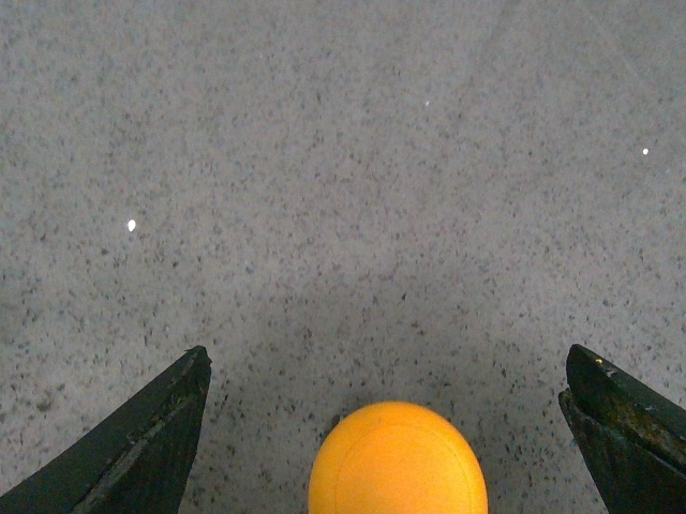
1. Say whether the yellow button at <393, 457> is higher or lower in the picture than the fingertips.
lower
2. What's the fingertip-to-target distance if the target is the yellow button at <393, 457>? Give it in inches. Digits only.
1.0
